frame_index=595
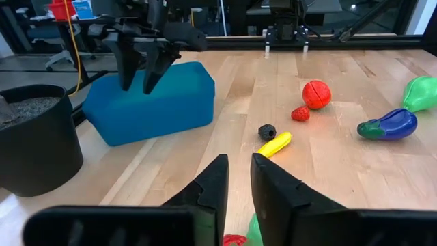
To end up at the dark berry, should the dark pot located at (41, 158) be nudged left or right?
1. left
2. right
2
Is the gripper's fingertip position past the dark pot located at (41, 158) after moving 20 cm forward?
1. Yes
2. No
1
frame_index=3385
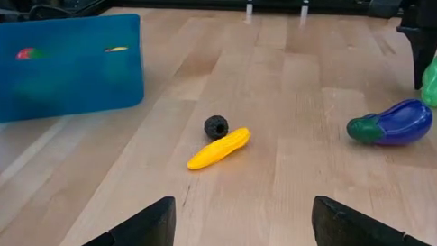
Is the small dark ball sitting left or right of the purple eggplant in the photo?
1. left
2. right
1
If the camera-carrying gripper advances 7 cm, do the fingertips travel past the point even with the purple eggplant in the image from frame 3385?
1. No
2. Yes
1
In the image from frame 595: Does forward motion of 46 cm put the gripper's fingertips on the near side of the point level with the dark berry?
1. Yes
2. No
2
